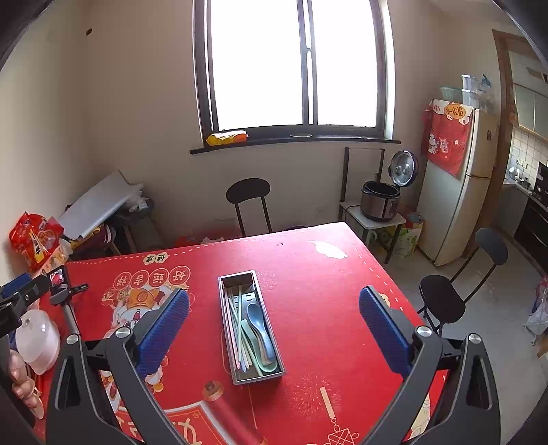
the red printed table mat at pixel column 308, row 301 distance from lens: 0.50 m
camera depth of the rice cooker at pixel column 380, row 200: 1.22 m
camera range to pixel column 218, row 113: 1.21 m
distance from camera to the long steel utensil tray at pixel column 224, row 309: 0.44 m
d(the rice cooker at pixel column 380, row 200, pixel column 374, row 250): 0.65 m
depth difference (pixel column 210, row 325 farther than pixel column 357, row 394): 0.16 m
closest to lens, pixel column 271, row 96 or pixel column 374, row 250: pixel column 271, row 96
